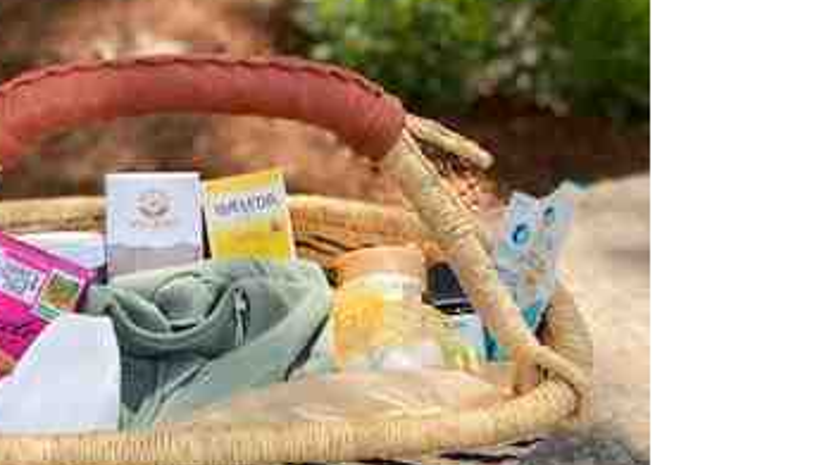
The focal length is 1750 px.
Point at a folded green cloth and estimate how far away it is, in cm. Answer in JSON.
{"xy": [208, 332], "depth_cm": 90.5}
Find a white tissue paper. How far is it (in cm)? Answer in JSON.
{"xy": [53, 385], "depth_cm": 85.6}
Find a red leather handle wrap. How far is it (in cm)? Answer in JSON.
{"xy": [184, 94], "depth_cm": 82.9}
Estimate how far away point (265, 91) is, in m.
0.833
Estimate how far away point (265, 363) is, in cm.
88.4
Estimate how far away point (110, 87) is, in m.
0.832
